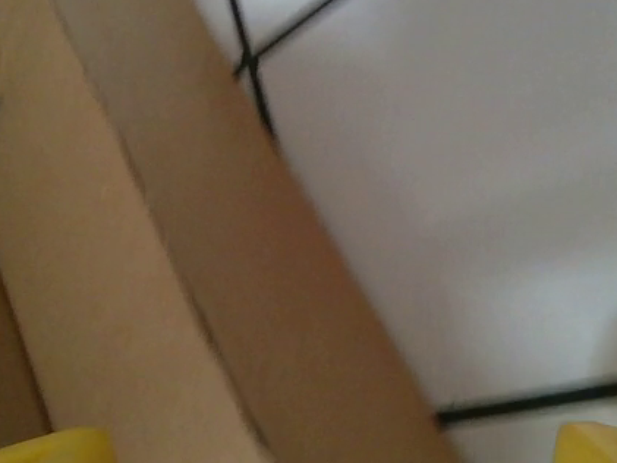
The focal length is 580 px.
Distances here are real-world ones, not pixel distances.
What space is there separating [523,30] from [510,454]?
0.083 m

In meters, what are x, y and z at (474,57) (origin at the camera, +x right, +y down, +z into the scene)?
(0.034, -0.035, 0.117)

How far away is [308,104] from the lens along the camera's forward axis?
14.5 cm

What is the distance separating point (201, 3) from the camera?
0.560 feet

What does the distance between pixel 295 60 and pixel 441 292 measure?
69mm

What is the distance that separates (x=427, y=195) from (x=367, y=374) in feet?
0.134

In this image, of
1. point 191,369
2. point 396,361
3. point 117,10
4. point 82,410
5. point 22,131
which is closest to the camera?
point 396,361

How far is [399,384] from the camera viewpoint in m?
0.126

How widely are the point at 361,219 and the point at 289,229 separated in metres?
0.017

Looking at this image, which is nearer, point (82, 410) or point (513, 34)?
point (513, 34)

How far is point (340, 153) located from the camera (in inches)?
5.48

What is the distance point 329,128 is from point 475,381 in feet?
0.222

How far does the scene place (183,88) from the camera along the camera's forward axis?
148 mm

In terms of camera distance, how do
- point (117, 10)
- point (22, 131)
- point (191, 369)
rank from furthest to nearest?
point (22, 131) → point (191, 369) → point (117, 10)

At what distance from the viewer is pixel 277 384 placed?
11.3cm

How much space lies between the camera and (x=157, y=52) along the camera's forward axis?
150mm

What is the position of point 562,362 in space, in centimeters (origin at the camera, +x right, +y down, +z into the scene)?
(4.8, 2.5, 10.7)

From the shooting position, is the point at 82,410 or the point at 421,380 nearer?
the point at 421,380

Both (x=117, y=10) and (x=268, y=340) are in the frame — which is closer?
(x=268, y=340)

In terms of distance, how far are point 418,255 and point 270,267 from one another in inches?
1.28

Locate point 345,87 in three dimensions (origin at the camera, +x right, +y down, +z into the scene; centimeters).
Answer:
(0.9, -3.4, 13.8)

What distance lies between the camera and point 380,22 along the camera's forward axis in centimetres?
13.1

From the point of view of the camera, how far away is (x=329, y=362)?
121 mm
